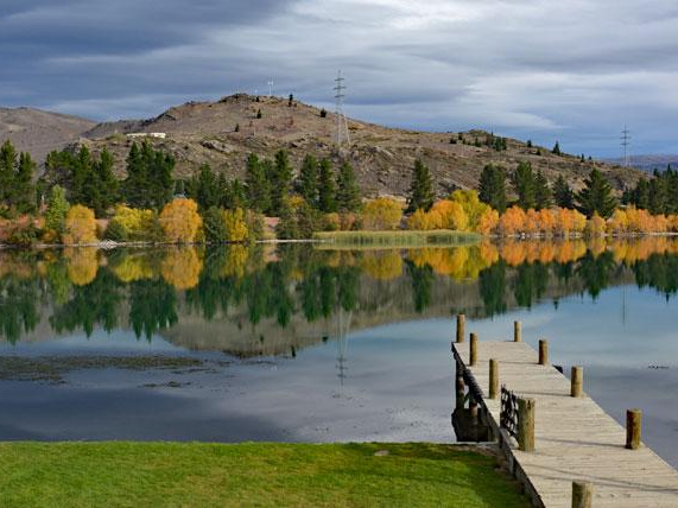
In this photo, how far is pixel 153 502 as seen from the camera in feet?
64.9

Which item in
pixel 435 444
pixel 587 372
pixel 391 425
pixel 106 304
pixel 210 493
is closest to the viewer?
pixel 210 493

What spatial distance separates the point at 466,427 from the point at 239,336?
79.6 feet

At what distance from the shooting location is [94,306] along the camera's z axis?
224ft

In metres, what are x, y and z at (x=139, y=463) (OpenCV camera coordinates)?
(-5.13, 5.40, 22.67)

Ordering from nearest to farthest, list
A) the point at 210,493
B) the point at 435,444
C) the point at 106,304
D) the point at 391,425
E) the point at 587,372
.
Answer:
the point at 210,493, the point at 435,444, the point at 391,425, the point at 587,372, the point at 106,304

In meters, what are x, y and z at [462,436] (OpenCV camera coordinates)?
(4.41, 6.51, 31.64)

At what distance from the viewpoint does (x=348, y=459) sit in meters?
23.6

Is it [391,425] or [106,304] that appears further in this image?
[106,304]

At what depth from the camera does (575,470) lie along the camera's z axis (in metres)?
21.5

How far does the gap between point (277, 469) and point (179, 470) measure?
8.05 ft

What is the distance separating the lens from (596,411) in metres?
27.7

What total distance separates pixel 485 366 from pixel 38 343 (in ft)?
91.4

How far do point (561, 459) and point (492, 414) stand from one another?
511cm

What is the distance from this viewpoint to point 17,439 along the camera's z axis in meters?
29.4

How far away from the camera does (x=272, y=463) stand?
910 inches

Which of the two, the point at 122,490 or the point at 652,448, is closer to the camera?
the point at 122,490

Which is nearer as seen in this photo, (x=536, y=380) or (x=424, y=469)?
(x=424, y=469)

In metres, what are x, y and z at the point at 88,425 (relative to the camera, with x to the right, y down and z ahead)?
(-8.95, 6.13, 31.42)

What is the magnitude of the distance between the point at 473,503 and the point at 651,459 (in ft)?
17.9

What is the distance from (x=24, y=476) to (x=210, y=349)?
92.2 feet

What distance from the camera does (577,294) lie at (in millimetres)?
78303

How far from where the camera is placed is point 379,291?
78.7 meters
